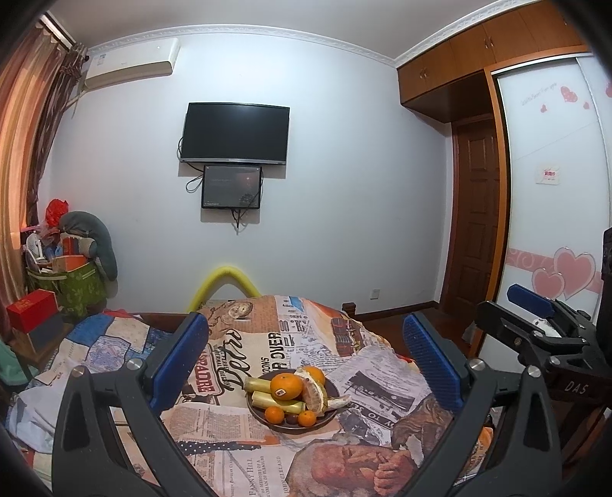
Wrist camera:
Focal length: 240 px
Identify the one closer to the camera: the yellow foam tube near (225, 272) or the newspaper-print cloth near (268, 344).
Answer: The newspaper-print cloth is the nearer one.
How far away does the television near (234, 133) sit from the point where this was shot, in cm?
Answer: 139 cm from the camera.
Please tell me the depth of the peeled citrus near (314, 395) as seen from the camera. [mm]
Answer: It's 393 mm away.
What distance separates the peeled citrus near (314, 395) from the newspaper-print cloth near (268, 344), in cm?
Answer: Approximately 30 cm.
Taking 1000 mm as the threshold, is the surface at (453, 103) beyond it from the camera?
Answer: yes
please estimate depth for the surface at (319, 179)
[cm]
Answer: I'd estimate 171 cm.
